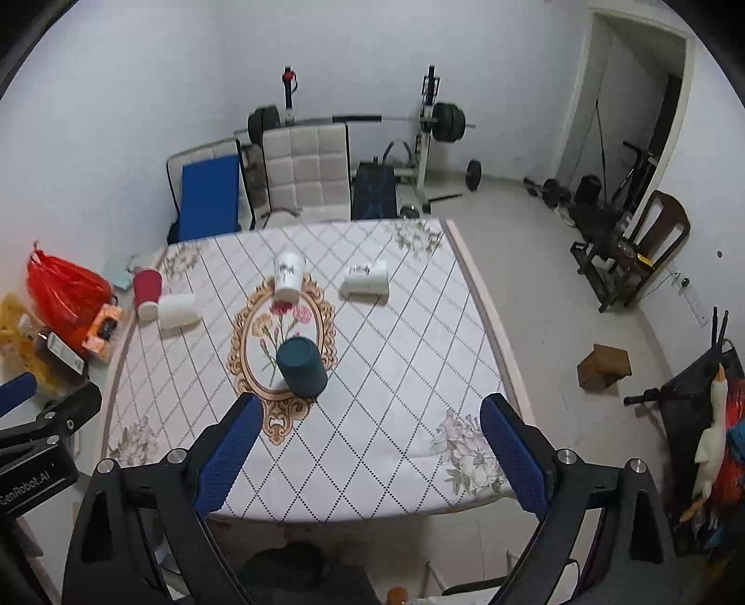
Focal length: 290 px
If objects in the photo were listed from top to bottom, which of the plain white cup @ <288, 263> or the dark teal cup @ <298, 358> would come earlier? -> The plain white cup.
Tearing strips off a print of this image starting at its top, which of the dark teal cup @ <298, 358> or the plain white cup @ <288, 263> is torn away first? -> The plain white cup.
